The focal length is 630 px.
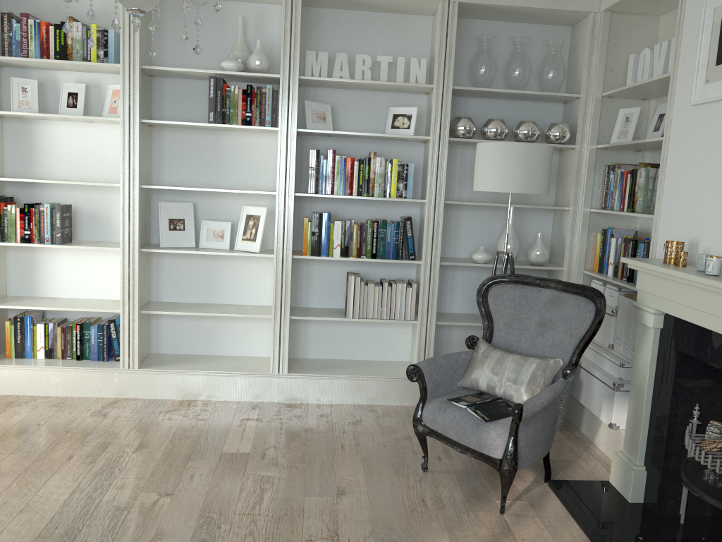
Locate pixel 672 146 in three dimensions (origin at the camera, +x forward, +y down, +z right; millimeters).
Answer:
(3087, -614, 1540)

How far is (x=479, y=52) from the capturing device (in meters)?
4.14

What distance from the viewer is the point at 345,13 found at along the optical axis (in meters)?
4.23

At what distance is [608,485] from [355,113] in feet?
9.12

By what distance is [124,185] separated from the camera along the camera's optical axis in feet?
12.9

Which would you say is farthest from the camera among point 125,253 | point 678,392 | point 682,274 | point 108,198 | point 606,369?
point 108,198

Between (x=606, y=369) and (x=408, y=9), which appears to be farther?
(x=408, y=9)

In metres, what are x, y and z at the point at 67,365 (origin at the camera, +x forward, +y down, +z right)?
(4.08, 0.62, -1.92)

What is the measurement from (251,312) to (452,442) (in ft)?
5.69

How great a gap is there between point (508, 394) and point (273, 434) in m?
1.40

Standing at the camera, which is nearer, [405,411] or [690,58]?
[690,58]

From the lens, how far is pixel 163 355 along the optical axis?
443cm

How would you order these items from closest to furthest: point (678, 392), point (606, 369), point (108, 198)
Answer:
point (678, 392), point (606, 369), point (108, 198)

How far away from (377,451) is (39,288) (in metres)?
2.63

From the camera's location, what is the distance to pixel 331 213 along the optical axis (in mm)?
4411

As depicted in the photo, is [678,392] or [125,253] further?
[125,253]

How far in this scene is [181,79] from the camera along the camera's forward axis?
13.8ft

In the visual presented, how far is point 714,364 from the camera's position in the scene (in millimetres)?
2517

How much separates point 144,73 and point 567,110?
285 centimetres

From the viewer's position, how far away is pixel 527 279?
343 cm

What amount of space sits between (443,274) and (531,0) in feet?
6.18

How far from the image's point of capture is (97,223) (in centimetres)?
431

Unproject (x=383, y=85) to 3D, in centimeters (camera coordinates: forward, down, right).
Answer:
(403, -120, 14)
